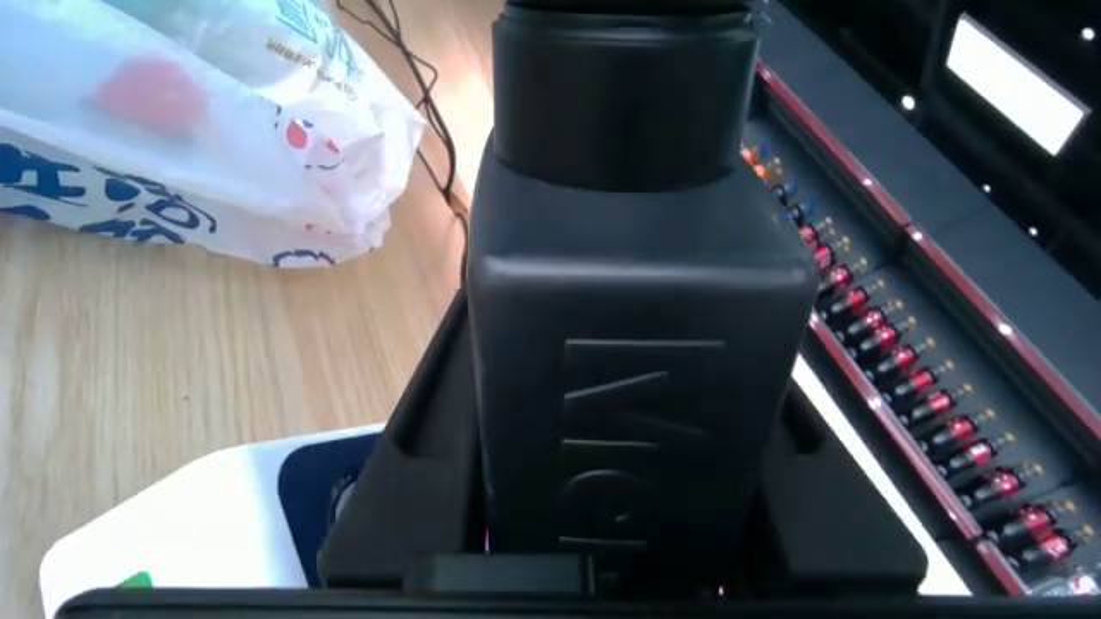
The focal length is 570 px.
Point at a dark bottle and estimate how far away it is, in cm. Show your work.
Position in the image: (904, 355)
Opposite edges: (873, 381), (926, 339)
Size in the image = √((926 - 873)² + (381 - 339)²) = 68 px
Real size ≈ 29.6 cm
Depth = focal length · real size / size in the image = 570 · 29.6 / 68 = 248.1 cm
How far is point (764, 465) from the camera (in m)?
0.078
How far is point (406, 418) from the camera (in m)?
0.082
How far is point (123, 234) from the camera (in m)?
0.190
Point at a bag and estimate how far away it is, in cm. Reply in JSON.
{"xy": [238, 155], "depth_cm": 17.2}
